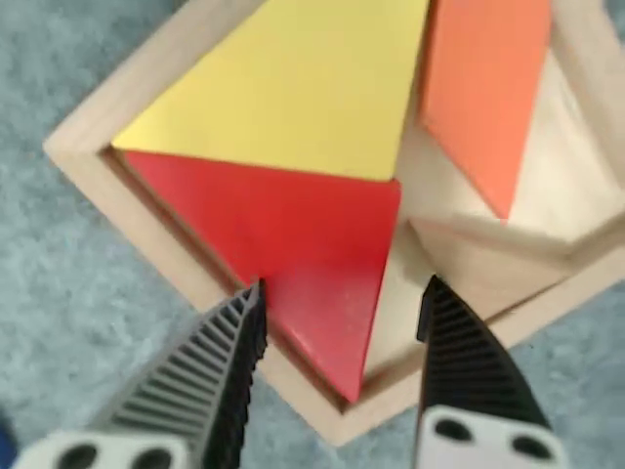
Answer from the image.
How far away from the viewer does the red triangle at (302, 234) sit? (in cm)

11.1 cm

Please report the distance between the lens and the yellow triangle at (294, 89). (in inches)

3.8 in

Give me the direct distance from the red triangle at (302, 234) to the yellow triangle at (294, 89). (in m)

0.035 m

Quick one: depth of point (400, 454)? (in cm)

14.9 cm

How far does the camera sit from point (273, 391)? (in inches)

5.4 in

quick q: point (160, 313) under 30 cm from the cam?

yep

